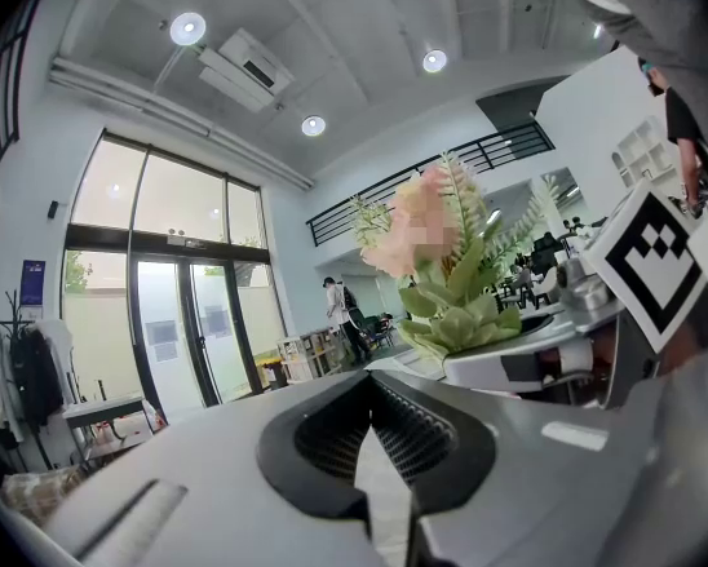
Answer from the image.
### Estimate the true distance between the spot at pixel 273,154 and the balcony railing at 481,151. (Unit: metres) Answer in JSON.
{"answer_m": 4.71}

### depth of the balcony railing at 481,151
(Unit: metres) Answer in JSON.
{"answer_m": 3.05}

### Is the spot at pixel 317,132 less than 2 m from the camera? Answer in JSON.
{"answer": false}

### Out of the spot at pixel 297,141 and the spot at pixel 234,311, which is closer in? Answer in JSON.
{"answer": "spot at pixel 234,311"}

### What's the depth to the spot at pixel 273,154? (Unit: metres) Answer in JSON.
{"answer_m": 4.06}

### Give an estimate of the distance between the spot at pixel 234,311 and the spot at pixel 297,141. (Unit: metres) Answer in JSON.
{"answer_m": 4.34}

